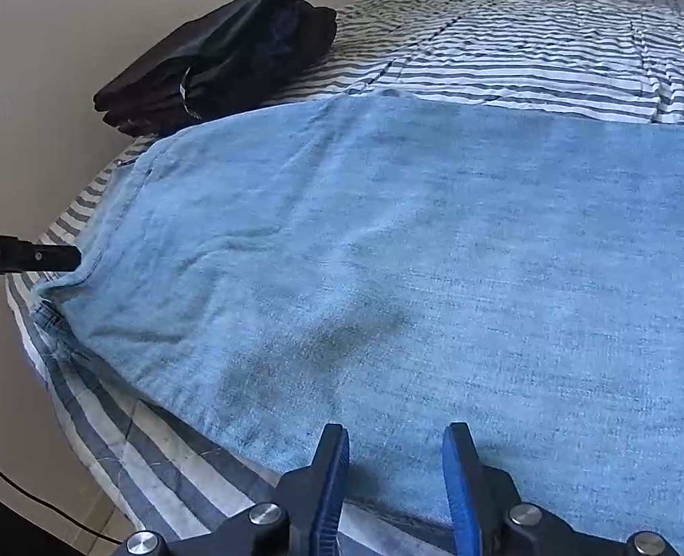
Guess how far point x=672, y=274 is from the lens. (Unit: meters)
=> 0.13 meters.
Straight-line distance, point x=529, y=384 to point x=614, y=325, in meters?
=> 0.04 meters.
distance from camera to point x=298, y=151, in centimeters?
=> 27 centimeters.
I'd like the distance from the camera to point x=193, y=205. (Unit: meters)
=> 0.27 meters.
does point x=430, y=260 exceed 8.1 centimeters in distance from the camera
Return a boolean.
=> True
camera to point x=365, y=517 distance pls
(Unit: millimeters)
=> 123 millimeters.
